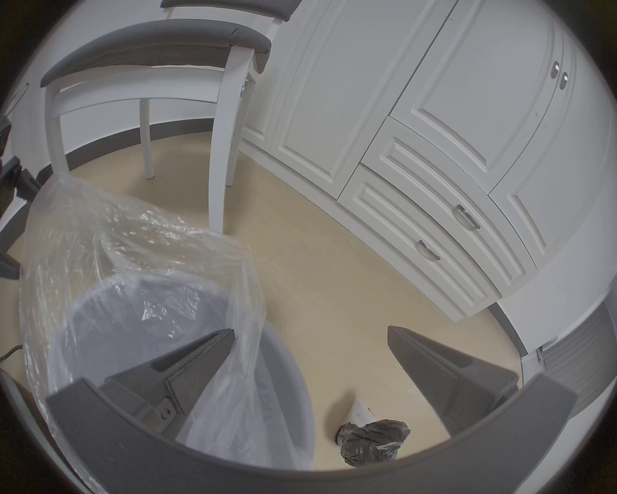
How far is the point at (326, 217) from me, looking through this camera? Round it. 71 centimetres
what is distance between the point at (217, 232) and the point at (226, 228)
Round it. 19 centimetres
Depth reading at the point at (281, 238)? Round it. 53 centimetres
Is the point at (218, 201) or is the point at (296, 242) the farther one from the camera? the point at (296, 242)
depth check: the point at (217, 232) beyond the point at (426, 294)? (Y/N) N
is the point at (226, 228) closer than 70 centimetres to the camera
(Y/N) Y
